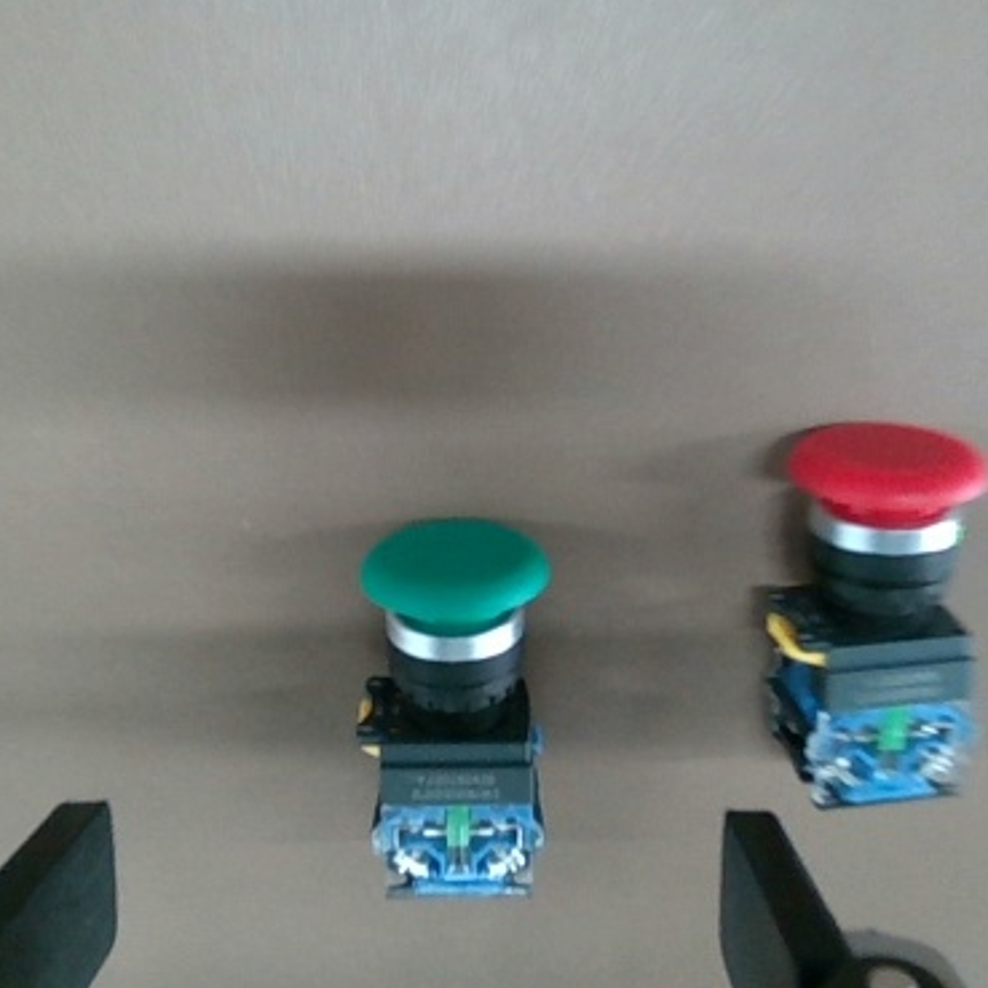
alignment offset from the tool axis to the red button at pixel (882,617) (centimetres; use signs: + is right and up): [9, 2]
distance, fingertips to the green button at pixel (459,710) (centimetres): 5
tool tip to the red button at pixel (882,617) along axis (centimetres): 5
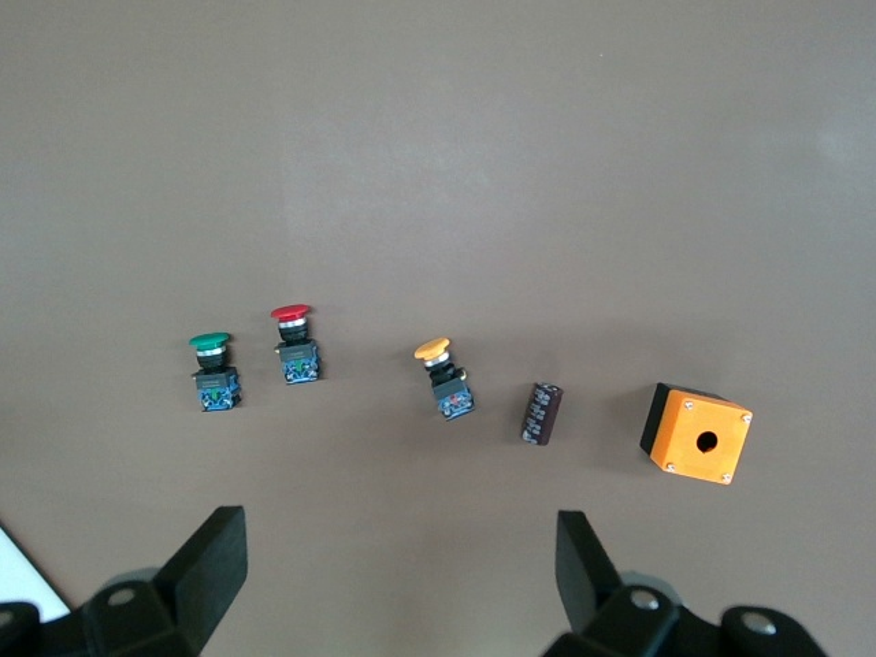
distance, fingertips to the green button at pixel (210,360) (centimetres): 44
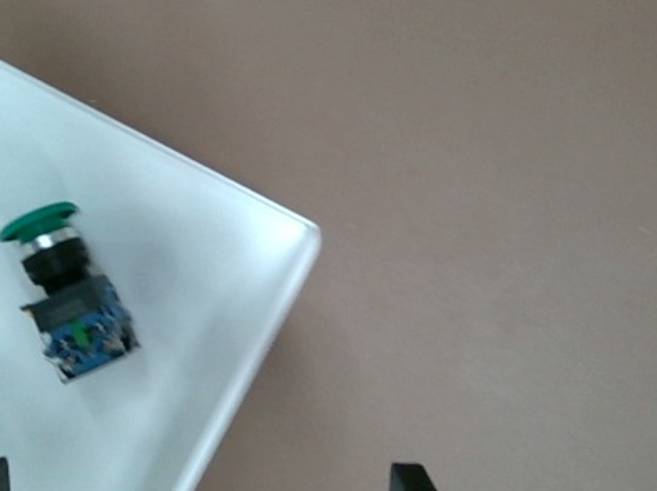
distance, fingertips to the button at pixel (67,293) (centimetres): 15
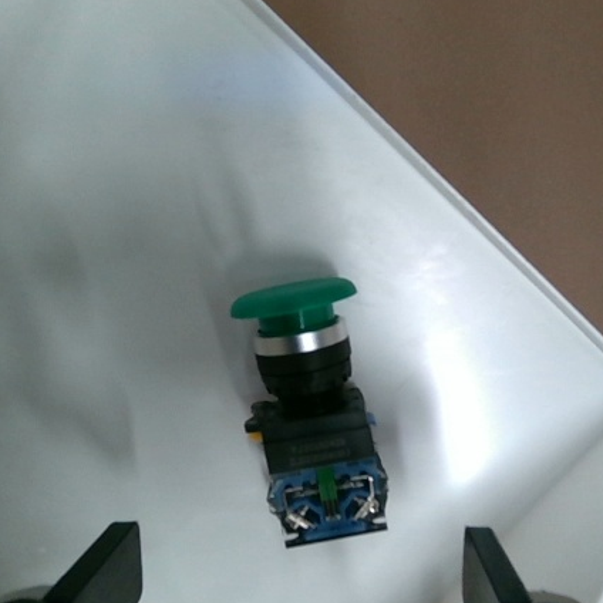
distance, fingertips to the button at pixel (305,408) (centimetres): 4
